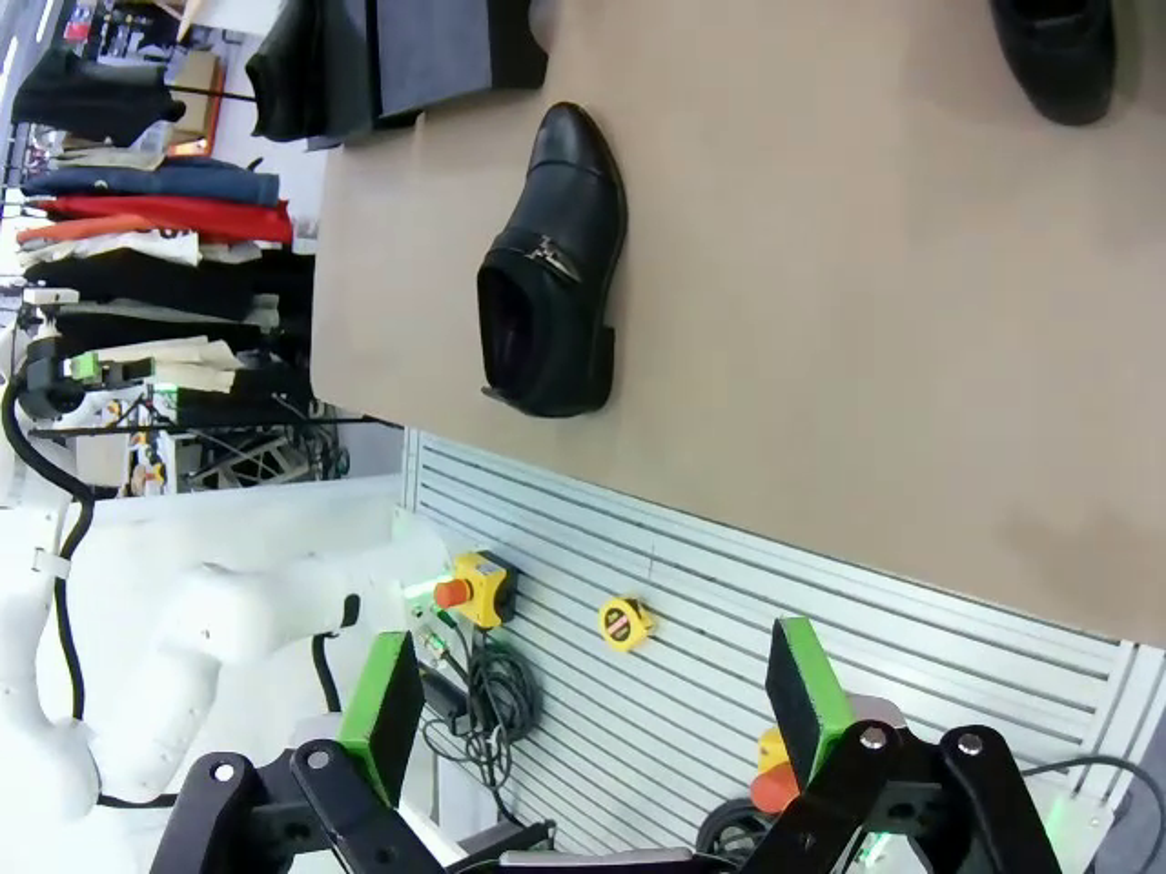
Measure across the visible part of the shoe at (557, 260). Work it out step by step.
Actual size ≈ 10.1 cm
Edges: (489, 254), (614, 265)
Size in the image = √((614 - 489)² + (265 - 254)²) = 125 px
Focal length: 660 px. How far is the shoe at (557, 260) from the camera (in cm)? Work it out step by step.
Distance from the camera = focal length · actual size / size in the image = 660 · 10.1 / 125 = 53.3 cm
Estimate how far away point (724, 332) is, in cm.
46.9
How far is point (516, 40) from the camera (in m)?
0.54
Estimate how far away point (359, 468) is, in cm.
290.6
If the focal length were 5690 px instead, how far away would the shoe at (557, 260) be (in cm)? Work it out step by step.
Distance from the camera = focal length · actual size / size in the image = 5690 · 10.1 / 125 = 459.8 cm
